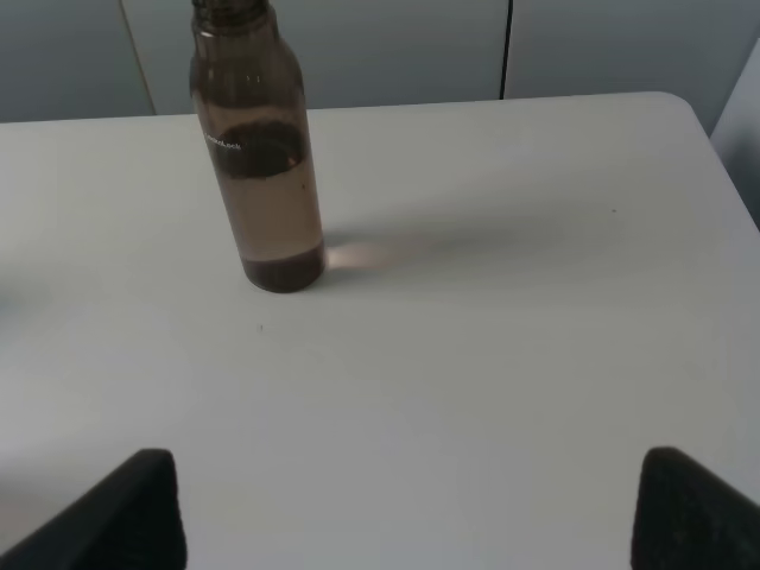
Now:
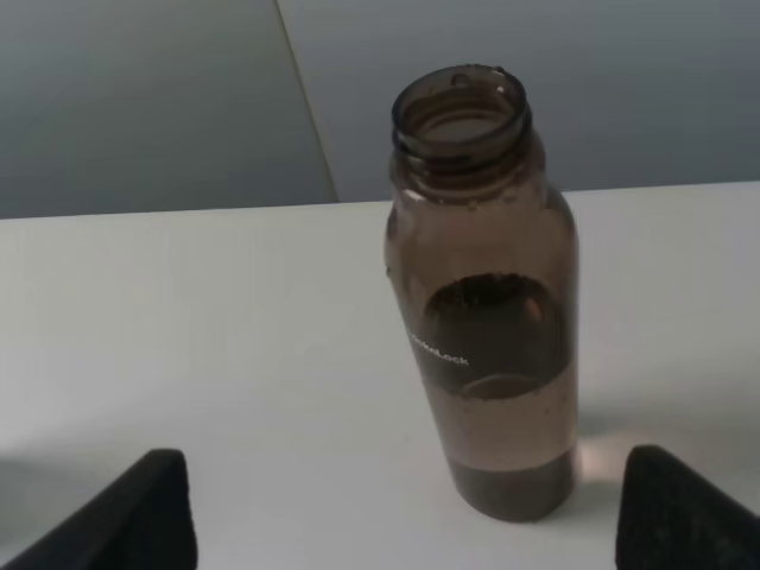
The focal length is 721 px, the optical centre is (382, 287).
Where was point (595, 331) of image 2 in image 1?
[343, 190]
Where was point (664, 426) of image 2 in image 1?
[383, 238]
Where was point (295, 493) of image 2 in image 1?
[133, 293]
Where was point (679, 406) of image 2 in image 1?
[393, 227]
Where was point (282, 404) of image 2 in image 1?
[119, 244]
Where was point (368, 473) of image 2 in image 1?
[187, 277]
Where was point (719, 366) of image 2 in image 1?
[418, 205]
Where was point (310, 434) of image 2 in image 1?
[142, 259]
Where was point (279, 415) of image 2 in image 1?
[117, 250]
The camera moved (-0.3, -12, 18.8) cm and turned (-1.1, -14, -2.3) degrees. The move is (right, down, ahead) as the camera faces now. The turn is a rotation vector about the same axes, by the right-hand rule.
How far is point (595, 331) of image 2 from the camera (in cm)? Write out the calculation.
Match in image 1: (343, 190)
Lens distortion: small
Without the rotation = (343, 190) rotated by (1.1, 14, 2.3) degrees = (525, 176)
Parallax in y = 176 - 331 = -155 px
Pixels from centre = 176 - 287 = -111 px
Depth = (focal length * move down - pixels from centre * move ahead) / parallax = (721 * (-12) - (-111) * 18.8) / (-155) = (-8652 - (-2086.8)) / (-155) = -6565.2 / (-155) = 42.4 cm
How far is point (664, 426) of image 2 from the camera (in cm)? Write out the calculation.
Match in image 1: (383, 238)
Lens distortion: small
Without the rotation = (383, 238) rotated by (1.1, 14, 2.3) degrees = (565, 226)
Parallax in y = 226 - 426 = -200 px
Pixels from centre = 226 - 287 = -61 px
Depth = (focal length * move down - pixels from centre * move ahead) / parallax = (721 * (-12) - (-61) * 18.8) / (-200) = (-8652 - (-1146.8)) / (-200) = -7505.2 / (-200) = 37.5 cm
